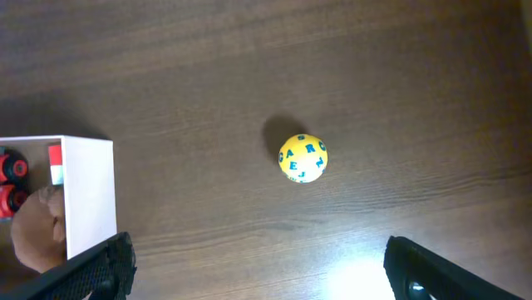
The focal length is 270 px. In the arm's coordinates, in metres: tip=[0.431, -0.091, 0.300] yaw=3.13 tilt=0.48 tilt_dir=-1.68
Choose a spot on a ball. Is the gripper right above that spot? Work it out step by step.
Ball: at (303, 150)
Where the gripper would land: (254, 183)
Error right in the image ≈ 0.061 m
Error up in the image ≈ 0.047 m
Image right, in the arm's axes = (cos(yaw), sin(yaw)) = (cos(3.13), sin(3.13)) = (-1.000, 0.012)
Image up, in the arm's axes = (-sin(yaw), cos(yaw)) = (-0.012, -1.000)
Move = error right * image right + error up * image up = 0.061 * (-1.000, 0.012) + 0.047 * (-0.012, -1.000) = (-0.062, -0.046) m
New position = tip + move = (0.431, -0.091) + (-0.062, -0.046) = (0.369, -0.137) m
Length of the move = sqrt((-0.062)^2 + (-0.046)^2) = 0.077 m
Lined up (within 0.02 m)? 0.077 >= 0.02, so no
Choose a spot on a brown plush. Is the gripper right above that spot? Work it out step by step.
Brown plush: at (37, 226)
Where the gripper would land: (254, 183)
Error right in the image ≈ -0.261 m
Error up in the image ≈ -0.048 m
Image right, in the arm's axes = (cos(yaw), sin(yaw)) = (cos(3.13), sin(3.13)) = (-1.000, 0.012)
Image up, in the arm's axes = (-sin(yaw), cos(yaw)) = (-0.012, -1.000)
Move = error right * image right + error up * image up = -0.261 * (-1.000, 0.012) + (-0.048) * (-0.012, -1.000) = (0.262, 0.045) m
New position = tip + move = (0.431, -0.091) + (0.262, 0.045) = (0.693, -0.046) m
Length of the move = sqrt(0.262^2 + 0.045^2) = 0.266 m
Lined up (within 0.02 m)? 0.266 >= 0.02, so no
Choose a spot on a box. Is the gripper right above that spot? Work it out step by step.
Box: at (87, 152)
Where the gripper would land: (254, 183)
Error right in the image ≈ -0.203 m
Error up in the image ≈ 0.041 m
Image right, in the arm's axes = (cos(yaw), sin(yaw)) = (cos(3.13), sin(3.13)) = (-1.000, 0.012)
Image up, in the arm's axes = (-sin(yaw), cos(yaw)) = (-0.012, -1.000)
Move = error right * image right + error up * image up = -0.203 * (-1.000, 0.012) + 0.041 * (-0.012, -1.000) = (0.203, -0.043) m
New position = tip + move = (0.431, -0.091) + (0.203, -0.043) = (0.634, -0.134) m
Length of the move = sqrt(0.203^2 + (-0.043)^2) = 0.208 m
Lined up (within 0.02 m)? 0.208 >= 0.02, so no
